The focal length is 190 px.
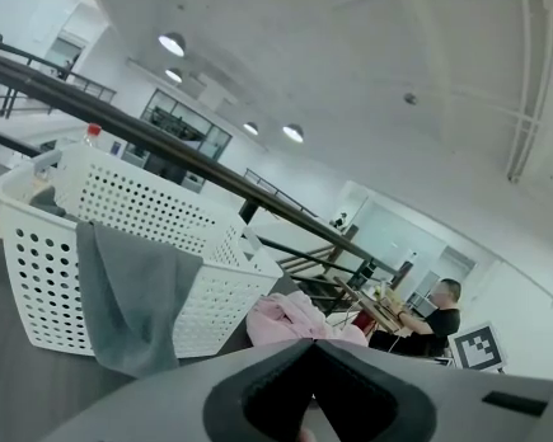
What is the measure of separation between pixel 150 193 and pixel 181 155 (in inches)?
14.19

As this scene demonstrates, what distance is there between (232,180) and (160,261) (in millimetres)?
659

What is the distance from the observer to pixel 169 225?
403 mm

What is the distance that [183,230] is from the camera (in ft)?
1.39

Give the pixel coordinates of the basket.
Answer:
(50,264)

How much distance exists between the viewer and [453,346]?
5.94 inches

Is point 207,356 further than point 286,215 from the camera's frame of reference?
No

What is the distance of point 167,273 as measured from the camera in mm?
170

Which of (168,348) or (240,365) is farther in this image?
(168,348)

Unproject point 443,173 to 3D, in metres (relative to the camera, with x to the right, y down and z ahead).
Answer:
(3.039, -1.006, 2.781)

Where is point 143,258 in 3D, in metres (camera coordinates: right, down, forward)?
(-0.119, 0.030, 0.157)

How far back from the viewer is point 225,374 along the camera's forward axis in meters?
0.06

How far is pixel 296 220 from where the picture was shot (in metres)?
1.05

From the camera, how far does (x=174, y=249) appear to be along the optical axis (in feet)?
0.59

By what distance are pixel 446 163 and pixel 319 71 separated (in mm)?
2983

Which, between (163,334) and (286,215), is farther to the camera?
(286,215)

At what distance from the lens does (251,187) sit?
33.54 inches

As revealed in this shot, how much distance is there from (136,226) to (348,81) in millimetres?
3983
